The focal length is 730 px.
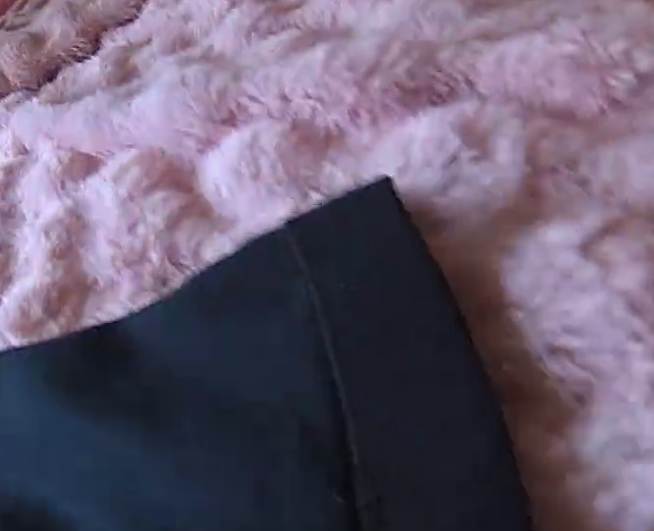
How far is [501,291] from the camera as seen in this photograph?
176 millimetres

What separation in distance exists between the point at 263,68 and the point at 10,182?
0.863 feet

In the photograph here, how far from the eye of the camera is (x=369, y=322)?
0.528ft

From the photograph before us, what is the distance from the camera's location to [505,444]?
133mm

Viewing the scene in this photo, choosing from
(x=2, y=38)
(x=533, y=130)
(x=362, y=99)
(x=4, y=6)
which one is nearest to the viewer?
(x=533, y=130)

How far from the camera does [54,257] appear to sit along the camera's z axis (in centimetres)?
36.2

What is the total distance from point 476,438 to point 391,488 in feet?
0.061

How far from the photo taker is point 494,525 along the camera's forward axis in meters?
0.120

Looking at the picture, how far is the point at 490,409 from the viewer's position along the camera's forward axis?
138mm

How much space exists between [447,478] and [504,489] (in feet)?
0.035

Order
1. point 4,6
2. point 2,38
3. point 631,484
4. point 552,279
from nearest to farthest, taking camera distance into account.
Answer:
point 631,484 → point 552,279 → point 2,38 → point 4,6

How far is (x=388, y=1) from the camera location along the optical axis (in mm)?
383

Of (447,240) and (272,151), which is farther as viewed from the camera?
(272,151)

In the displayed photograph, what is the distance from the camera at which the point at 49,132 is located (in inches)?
19.49

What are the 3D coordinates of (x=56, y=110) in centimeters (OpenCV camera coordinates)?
(-18.2, -11.5, 48.8)

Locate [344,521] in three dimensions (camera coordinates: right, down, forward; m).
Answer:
(0.004, 0.047, 0.132)

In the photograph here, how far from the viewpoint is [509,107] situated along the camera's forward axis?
0.233m

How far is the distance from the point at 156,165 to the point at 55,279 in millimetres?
76

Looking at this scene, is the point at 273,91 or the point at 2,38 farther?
the point at 2,38

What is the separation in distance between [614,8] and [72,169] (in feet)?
1.053

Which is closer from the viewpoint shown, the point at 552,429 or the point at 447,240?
the point at 552,429

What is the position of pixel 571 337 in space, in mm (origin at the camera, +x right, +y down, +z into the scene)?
(54, 13, 155)

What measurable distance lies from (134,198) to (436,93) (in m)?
0.160
